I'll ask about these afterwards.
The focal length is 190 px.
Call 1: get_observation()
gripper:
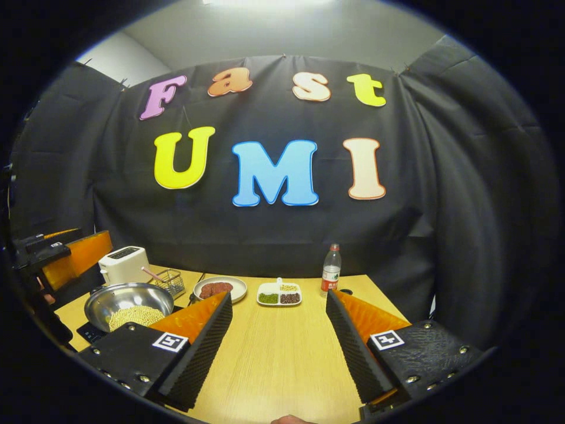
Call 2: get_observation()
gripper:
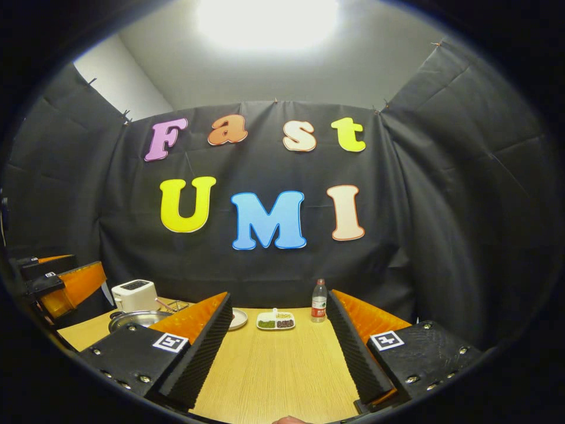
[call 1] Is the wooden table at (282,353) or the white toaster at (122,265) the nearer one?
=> The wooden table.
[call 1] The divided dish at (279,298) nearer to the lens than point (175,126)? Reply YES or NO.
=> YES.
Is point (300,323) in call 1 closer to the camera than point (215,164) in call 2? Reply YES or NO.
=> YES.
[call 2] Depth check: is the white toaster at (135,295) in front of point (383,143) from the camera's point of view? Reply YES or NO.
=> YES.
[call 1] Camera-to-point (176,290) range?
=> Approx. 22.6 inches.
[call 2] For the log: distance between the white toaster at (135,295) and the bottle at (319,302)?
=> Approx. 29.9 inches.
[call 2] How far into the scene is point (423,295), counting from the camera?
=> Approx. 24.1 inches.
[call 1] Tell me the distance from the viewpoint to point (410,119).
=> Approx. 25.7 inches.
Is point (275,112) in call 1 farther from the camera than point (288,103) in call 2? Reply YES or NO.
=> NO.
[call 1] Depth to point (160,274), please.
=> Approx. 27.3 inches.
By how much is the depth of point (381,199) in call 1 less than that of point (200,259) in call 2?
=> 4.8 inches.
